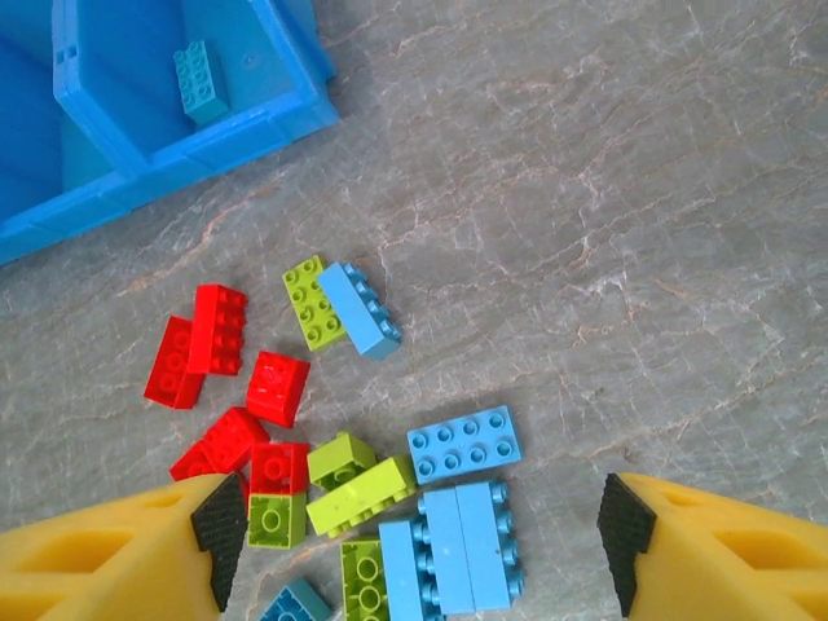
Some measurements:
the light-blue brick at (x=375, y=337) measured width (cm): 2.7
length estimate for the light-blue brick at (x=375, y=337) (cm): 7.0
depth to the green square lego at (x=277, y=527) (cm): 31.9
